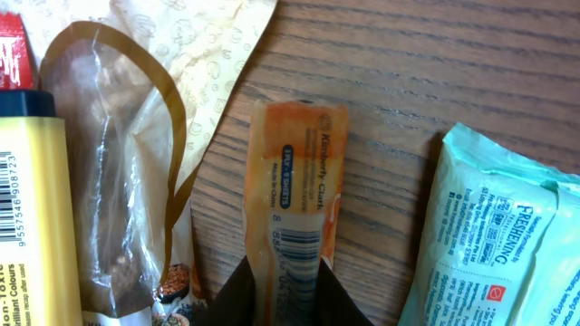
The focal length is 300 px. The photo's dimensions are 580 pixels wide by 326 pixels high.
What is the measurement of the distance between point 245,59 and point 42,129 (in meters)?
0.068

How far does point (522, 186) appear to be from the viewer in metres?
0.087

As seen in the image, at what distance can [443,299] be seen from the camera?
0.093m

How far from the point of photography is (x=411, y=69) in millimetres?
115

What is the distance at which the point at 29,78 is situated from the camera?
0.099 metres

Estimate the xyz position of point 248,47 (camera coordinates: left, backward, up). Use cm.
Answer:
(1.4, -10.8, 4.2)

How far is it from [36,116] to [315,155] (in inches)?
3.15

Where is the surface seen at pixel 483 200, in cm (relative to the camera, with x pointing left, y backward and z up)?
(-6.0, -9.0, -1.2)

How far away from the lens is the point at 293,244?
0.237 feet

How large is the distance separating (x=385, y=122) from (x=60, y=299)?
12.5cm

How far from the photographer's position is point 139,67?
96 millimetres

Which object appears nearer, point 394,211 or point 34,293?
point 34,293

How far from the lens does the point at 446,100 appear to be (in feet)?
0.372

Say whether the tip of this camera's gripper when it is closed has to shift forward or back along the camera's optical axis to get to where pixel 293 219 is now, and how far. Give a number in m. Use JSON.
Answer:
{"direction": "back", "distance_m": 0.023}

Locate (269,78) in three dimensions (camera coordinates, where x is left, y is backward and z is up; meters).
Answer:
(0.008, -0.124, 0.035)

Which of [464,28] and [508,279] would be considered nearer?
[508,279]

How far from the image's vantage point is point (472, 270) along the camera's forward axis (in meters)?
0.091

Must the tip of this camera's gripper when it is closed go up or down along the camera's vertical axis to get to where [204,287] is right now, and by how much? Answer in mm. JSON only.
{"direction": "down", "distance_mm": 22}

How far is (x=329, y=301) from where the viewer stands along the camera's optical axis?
0.063 m

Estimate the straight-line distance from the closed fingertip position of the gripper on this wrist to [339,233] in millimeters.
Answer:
35

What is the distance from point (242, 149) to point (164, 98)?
37mm

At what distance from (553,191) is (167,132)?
12.9 cm

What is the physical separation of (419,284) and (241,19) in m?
0.113

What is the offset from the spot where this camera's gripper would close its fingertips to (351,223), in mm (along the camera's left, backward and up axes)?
(-26, -26, 10)

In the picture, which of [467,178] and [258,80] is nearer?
[467,178]
